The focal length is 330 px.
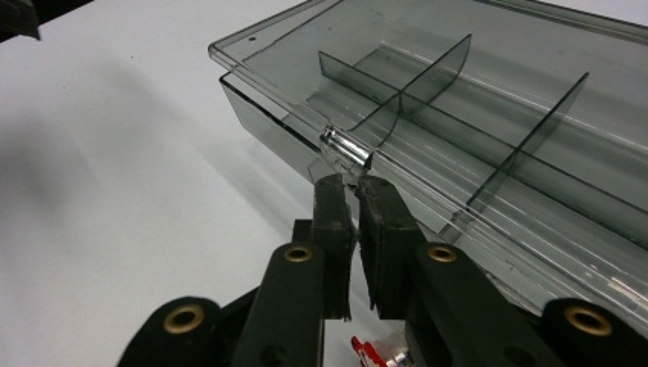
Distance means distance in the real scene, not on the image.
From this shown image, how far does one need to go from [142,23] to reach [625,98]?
1.192 ft

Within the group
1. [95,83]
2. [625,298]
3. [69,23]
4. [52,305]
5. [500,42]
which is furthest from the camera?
[69,23]

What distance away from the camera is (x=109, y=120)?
22.9 centimetres

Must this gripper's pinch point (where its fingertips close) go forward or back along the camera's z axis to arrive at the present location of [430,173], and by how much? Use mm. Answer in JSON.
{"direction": "forward", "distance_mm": 47}

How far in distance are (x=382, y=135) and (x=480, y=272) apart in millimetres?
119

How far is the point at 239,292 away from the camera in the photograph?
14.2cm

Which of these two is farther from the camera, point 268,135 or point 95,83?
point 95,83

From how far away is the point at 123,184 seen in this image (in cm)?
19.1

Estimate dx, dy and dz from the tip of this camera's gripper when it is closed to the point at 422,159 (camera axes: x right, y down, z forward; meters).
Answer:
(0.040, -0.018, 0.052)

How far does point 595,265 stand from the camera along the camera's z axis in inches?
4.91

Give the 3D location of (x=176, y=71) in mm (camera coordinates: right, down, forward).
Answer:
(-112, -85, 253)

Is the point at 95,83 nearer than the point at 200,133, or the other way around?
the point at 200,133

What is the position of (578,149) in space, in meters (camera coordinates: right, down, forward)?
(0.120, -0.016, 0.155)

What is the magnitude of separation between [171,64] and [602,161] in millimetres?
281

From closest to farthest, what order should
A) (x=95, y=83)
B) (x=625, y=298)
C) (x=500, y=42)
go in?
1. (x=625, y=298)
2. (x=500, y=42)
3. (x=95, y=83)

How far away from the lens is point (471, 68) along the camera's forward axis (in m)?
0.196

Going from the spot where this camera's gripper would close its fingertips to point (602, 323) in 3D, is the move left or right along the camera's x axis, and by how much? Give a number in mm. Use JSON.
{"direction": "right", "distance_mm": 36}

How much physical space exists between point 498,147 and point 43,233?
0.233m

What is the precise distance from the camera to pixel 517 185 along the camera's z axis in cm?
14.4

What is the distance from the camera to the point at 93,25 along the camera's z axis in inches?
12.74

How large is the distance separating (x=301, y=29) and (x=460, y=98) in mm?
96

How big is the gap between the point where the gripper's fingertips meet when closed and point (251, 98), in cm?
6.8

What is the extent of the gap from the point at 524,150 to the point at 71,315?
0.211m

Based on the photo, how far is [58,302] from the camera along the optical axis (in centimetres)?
15.3

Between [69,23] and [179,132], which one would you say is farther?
[69,23]

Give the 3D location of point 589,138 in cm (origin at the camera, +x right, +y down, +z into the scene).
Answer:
(12.7, -2.1, 15.8)

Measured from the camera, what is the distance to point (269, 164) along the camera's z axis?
0.598ft
